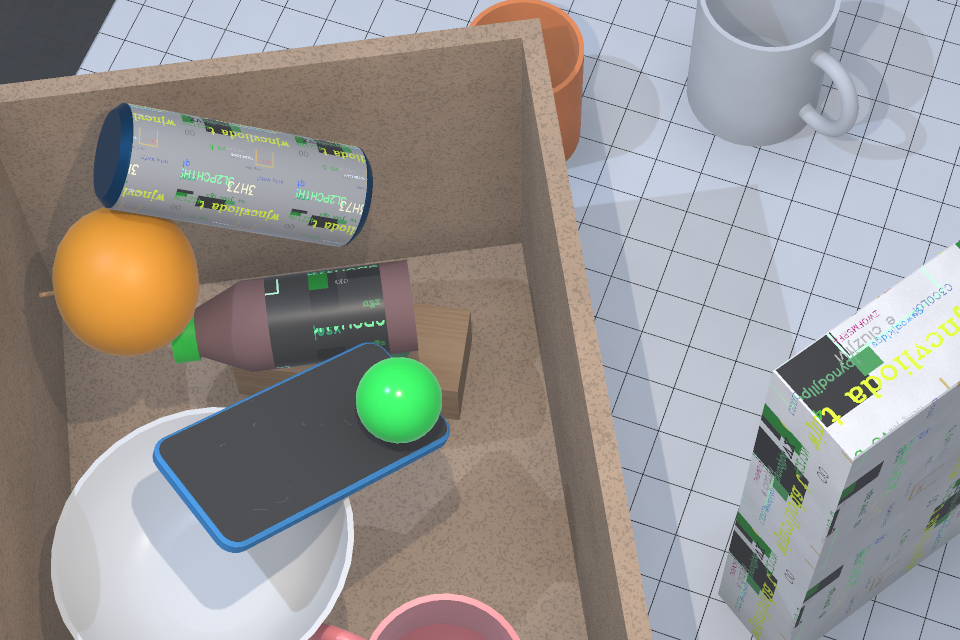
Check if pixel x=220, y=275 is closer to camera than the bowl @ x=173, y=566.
no
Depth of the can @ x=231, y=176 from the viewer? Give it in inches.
41.4
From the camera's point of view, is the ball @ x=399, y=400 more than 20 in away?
yes
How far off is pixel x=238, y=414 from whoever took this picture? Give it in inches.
41.1
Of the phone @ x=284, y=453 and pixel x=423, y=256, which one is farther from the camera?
pixel x=423, y=256
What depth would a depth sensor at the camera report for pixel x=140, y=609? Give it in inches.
41.9
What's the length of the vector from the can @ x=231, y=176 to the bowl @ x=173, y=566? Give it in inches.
7.9
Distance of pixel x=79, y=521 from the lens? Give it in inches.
41.9
